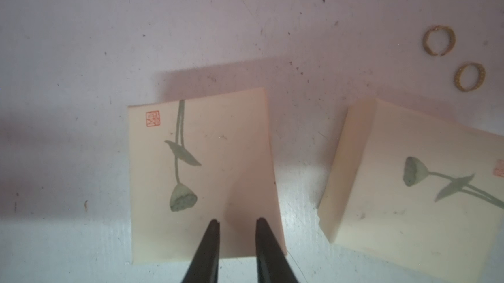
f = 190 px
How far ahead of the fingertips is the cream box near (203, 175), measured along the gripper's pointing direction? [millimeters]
25 millimeters
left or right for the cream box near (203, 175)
Left
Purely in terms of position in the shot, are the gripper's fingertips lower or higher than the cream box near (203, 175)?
Lower
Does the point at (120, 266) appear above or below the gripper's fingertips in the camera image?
Below
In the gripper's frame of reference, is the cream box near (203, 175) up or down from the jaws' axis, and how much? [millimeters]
10 millimeters up
